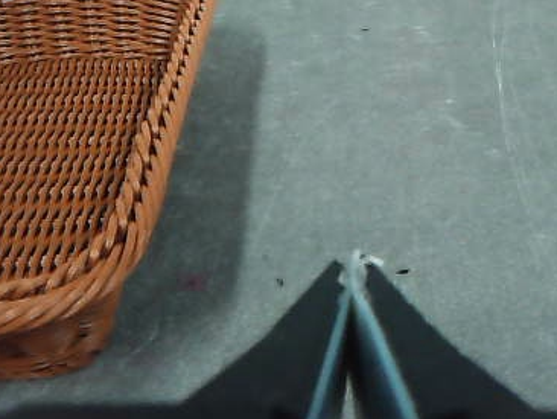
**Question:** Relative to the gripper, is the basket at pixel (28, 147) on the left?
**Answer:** Yes.

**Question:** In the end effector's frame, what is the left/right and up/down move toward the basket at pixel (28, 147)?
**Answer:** 16.7 centimeters to the left, then 5.6 centimeters down.

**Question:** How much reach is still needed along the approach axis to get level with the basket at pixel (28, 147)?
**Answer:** 21.9 centimeters.

